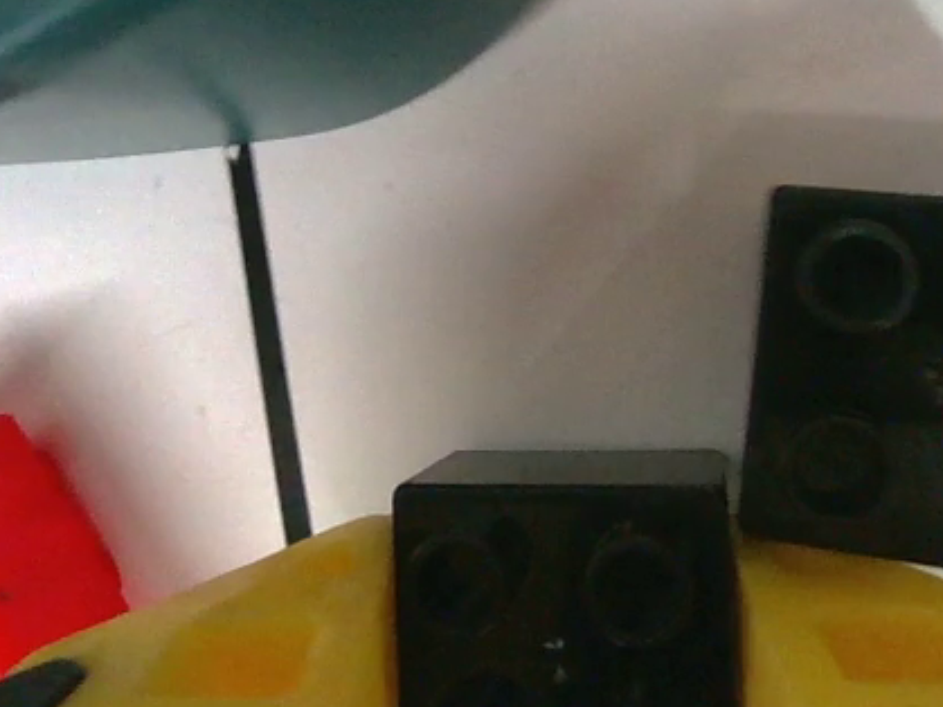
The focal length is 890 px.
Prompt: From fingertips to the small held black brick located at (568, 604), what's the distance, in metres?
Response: Around 0.010 metres to the small held black brick located at (568, 604).

